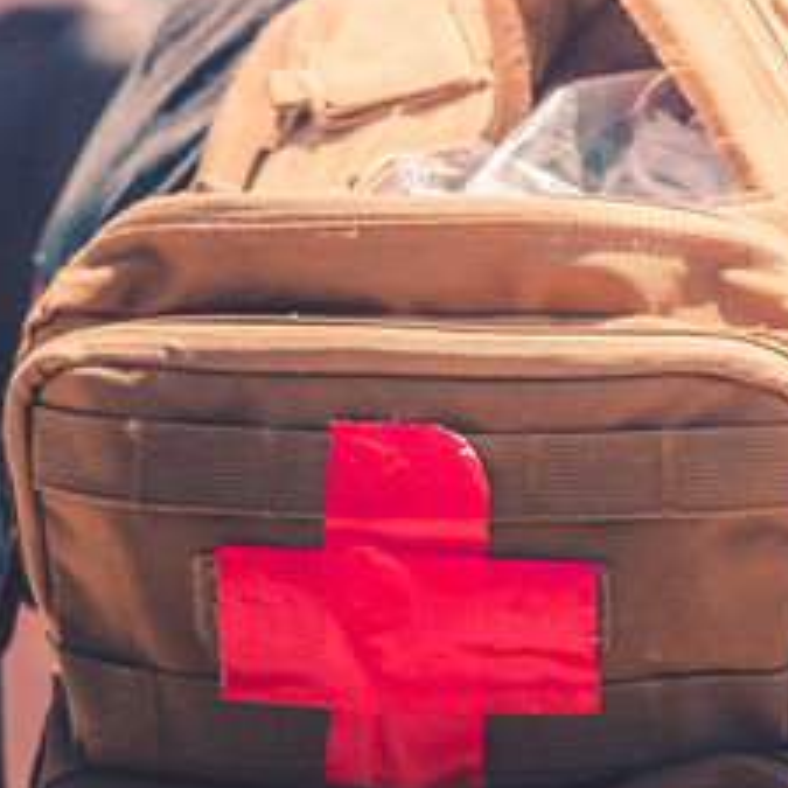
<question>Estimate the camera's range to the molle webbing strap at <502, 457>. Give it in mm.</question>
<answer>around 841 mm</answer>
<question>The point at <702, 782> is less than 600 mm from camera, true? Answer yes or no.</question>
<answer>no</answer>
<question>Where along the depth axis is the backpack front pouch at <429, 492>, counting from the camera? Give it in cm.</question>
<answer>around 84.5 cm</answer>
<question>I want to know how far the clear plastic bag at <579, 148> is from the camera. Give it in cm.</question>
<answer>around 94.1 cm</answer>
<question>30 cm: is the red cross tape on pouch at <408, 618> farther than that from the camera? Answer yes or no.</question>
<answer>yes</answer>
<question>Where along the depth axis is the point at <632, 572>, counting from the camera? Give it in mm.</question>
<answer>around 849 mm</answer>
